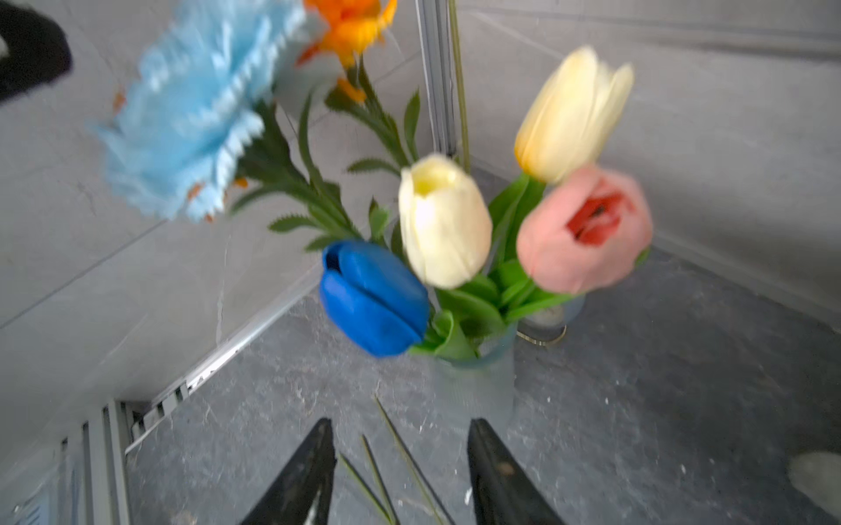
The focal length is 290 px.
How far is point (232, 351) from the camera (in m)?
0.459
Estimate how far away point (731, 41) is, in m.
0.268
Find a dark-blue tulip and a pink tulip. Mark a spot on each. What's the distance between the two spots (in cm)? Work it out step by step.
Dark-blue tulip: at (372, 301), depth ≈ 8.8 cm
Pink tulip: at (585, 230), depth ≈ 8.0 cm
Difference across the image ≈ 6.2 cm
Depth difference = 8.8 - 8.0 = 0.8 cm
Straight-line distance = √(difference across the image² + depth difference²) = √(6.2² + 0.8²) = 6.3 cm
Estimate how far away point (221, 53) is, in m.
0.069
